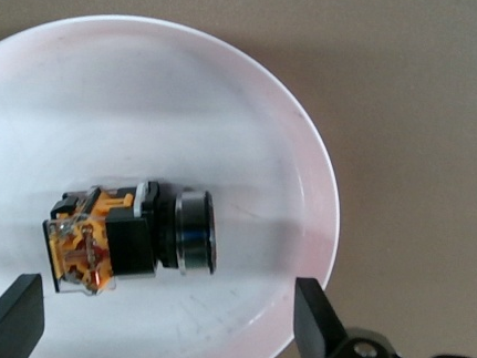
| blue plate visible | No |
| pink plate position in the image | <66, 119> |
| pixel of the orange switch | <126, 235> |
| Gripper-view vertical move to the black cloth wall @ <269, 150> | Not in view |
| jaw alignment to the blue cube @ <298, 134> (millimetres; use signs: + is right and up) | Not found |
